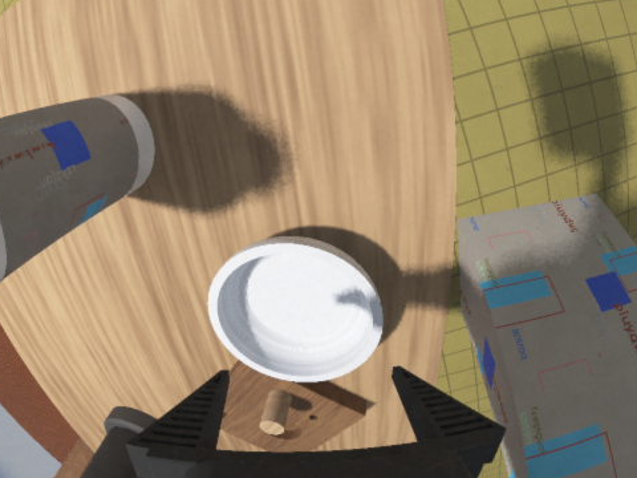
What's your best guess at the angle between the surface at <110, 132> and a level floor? About 90°.
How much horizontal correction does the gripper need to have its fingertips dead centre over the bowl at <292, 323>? About 19 mm.
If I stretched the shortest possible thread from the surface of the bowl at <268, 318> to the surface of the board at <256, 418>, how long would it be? About 9 mm.
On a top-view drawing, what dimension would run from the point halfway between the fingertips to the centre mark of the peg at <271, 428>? About 90 mm.
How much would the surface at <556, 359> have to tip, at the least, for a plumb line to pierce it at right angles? About 73°.
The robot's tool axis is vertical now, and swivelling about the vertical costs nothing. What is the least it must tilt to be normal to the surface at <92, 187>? About 90°.
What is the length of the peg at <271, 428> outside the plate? About 26 mm.
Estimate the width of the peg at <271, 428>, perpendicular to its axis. About 15 mm.
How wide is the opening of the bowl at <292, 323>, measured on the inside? About 78 mm.
